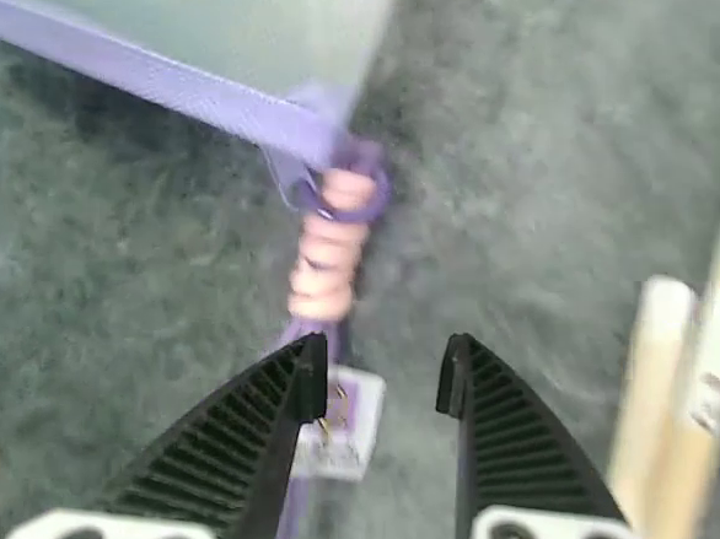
1. is pixel <33, 534> nearer to camera compared to the small tag @ <333, 429>
yes
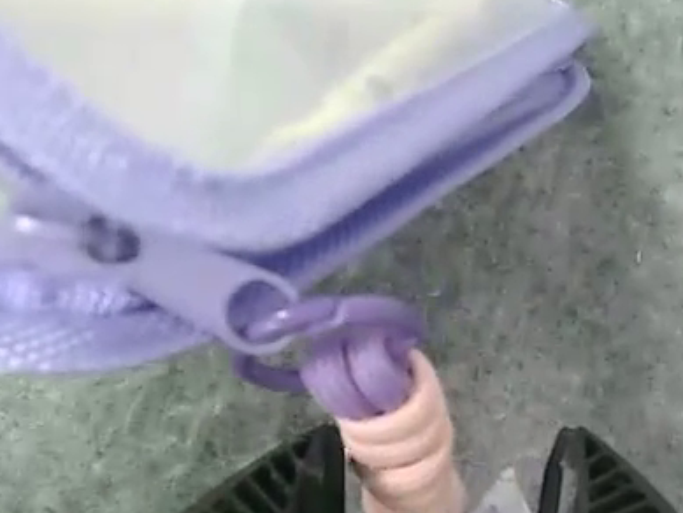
2. is the zip slider @ <165, 269> nearer to camera compared to the pink bead @ <409, 452>
yes
